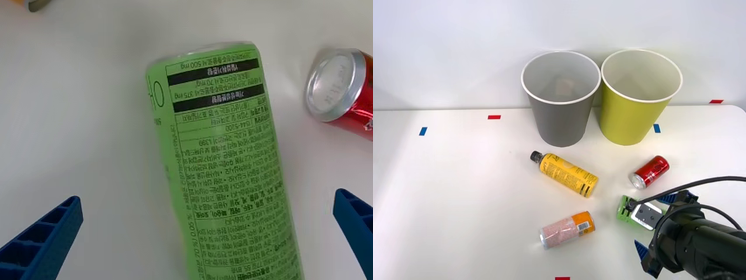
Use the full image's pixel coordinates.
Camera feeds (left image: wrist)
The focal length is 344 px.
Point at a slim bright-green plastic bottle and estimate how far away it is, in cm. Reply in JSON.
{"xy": [232, 206], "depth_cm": 16.0}
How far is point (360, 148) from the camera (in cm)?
26.5
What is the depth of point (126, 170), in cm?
20.5
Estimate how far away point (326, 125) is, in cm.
25.5
